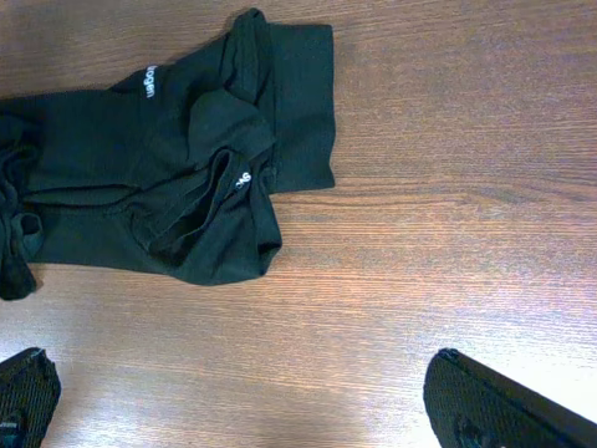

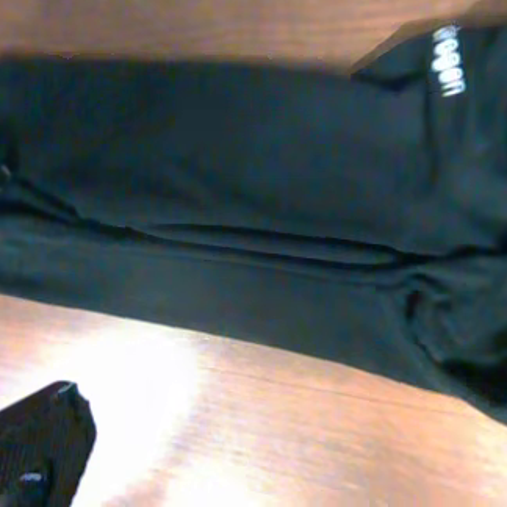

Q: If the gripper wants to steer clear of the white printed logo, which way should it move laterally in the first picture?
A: right
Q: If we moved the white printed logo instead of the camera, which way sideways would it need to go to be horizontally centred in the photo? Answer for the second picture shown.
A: left
